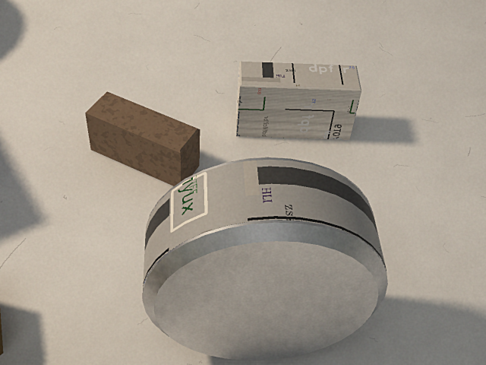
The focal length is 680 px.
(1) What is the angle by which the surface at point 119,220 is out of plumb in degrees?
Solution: 90°
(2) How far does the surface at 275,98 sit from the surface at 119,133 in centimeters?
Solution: 7.6 centimeters
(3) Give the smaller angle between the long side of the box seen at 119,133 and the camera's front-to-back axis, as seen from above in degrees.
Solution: 67°
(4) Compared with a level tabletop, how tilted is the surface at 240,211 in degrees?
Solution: 16°
